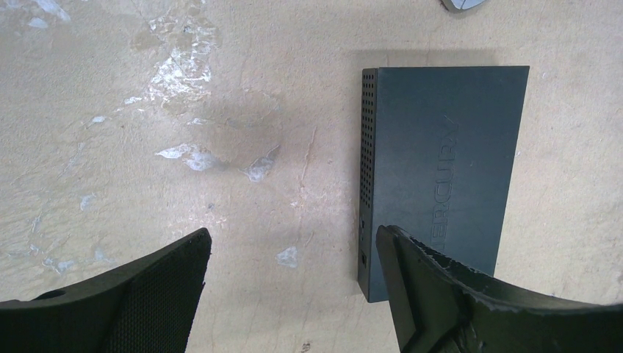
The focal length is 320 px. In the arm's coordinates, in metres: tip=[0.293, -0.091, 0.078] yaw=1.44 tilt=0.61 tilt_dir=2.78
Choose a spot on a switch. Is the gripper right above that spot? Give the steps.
Switch: pixel (440, 168)
Where the gripper would land: (287, 190)
Offset right in the image ≈ 0.095 m
Offset up in the image ≈ 0.019 m
Image right, in the arm's axes = (cos(yaw), sin(yaw)) = (cos(1.44), sin(1.44)) = (0.130, 0.991)
Image up, in the arm's axes = (-sin(yaw), cos(yaw)) = (-0.991, 0.130)
Move = offset right × image right + offset up × image up = 0.095 × (0.130, 0.991) + 0.019 × (-0.991, 0.130) = (-0.006, 0.097) m
Target = tip + move = (0.293, -0.091) + (-0.006, 0.097) = (0.287, 0.006) m
Length of the move = √((-0.006)² + 0.097²) = 0.097 m
Lined up (within 0.02 m)? 0.097 ≥ 0.02, so no
